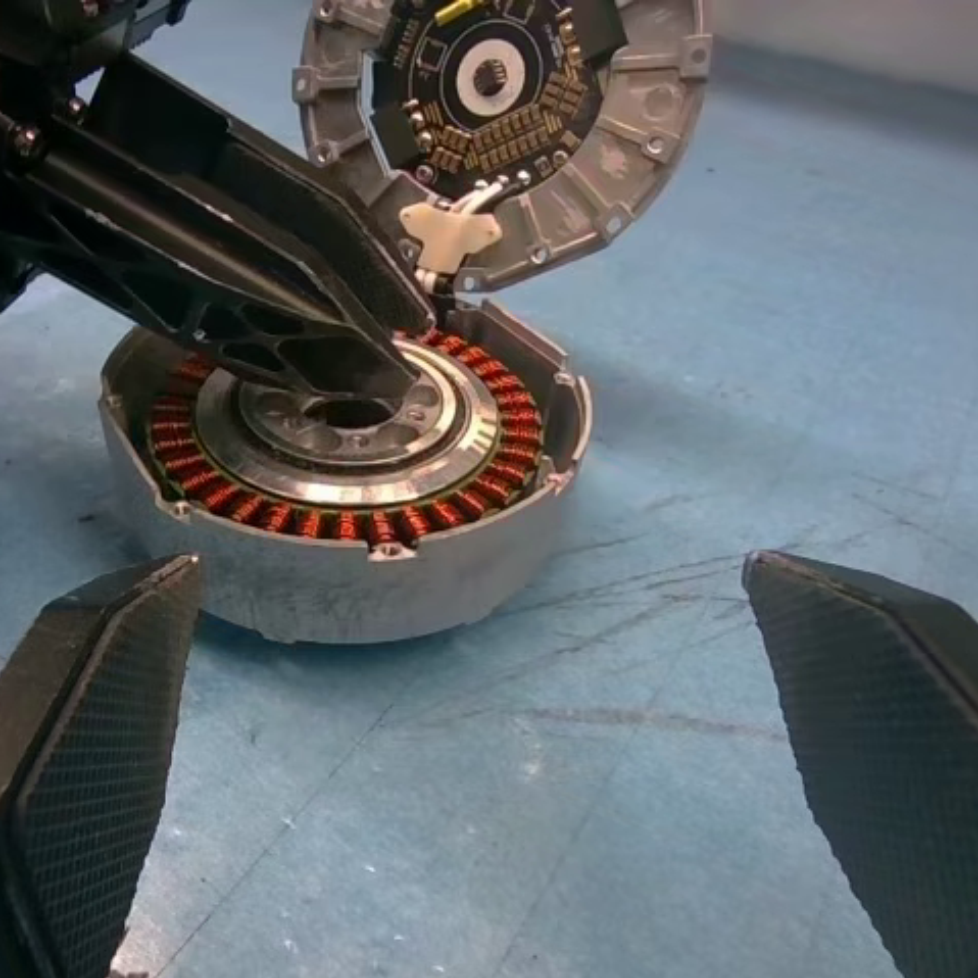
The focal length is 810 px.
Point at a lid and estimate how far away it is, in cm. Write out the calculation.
Pixel: (505, 131)
Edge pixels: (307, 145), (685, 145)
Size in the image = 685 - 307 = 378 px
Actual size ≈ 8.8 cm
Distance = focal length × actual size / size in the image = 810 × 8.8 / 378 = 18.9 cm
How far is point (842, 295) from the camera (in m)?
0.291
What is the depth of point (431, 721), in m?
0.146
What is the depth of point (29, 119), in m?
0.128
